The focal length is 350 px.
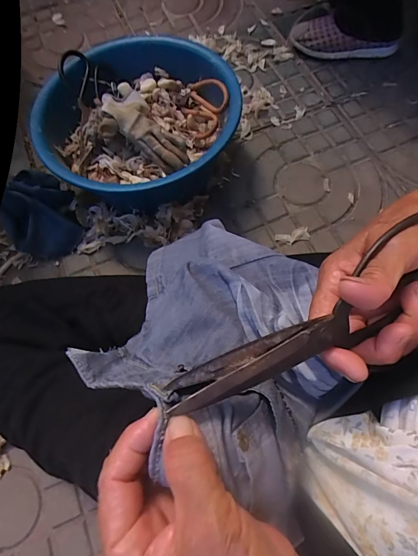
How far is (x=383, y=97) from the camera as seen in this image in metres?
0.675

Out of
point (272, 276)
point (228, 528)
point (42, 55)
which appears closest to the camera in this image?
point (228, 528)

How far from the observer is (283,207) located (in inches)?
24.58

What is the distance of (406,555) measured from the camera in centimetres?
20.2

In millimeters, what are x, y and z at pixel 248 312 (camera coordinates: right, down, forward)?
(31, 27, 269)

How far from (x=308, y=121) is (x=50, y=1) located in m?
0.741

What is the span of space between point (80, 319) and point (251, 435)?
283 millimetres

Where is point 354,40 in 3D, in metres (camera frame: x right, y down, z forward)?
(0.281, -0.458, 0.670)

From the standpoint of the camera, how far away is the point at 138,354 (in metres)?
0.253

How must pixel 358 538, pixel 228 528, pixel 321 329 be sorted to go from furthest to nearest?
pixel 358 538, pixel 321 329, pixel 228 528

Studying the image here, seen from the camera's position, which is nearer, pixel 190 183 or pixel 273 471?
pixel 273 471

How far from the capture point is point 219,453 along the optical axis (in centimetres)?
18.3

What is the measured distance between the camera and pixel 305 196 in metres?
0.626

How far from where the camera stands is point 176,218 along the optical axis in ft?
1.929

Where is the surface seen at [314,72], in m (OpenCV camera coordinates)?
(0.215, -0.420, 0.707)

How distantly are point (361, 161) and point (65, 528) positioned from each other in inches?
29.46

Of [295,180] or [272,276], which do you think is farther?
[295,180]

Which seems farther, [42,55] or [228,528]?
[42,55]

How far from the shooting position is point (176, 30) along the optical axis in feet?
2.648

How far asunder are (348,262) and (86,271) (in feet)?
1.619

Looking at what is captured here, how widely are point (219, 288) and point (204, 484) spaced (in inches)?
6.56

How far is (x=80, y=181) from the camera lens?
0.513m

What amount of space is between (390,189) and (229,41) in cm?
47.6
